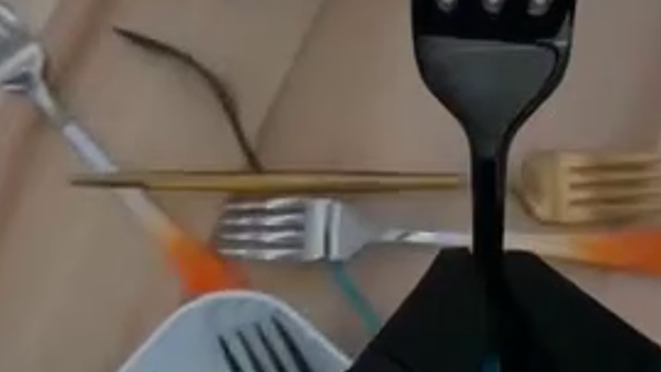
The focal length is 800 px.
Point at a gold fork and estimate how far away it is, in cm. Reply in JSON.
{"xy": [578, 187], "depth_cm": 29.3}
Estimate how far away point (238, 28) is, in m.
0.303
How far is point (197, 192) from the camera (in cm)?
29.1
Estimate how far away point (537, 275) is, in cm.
9.4
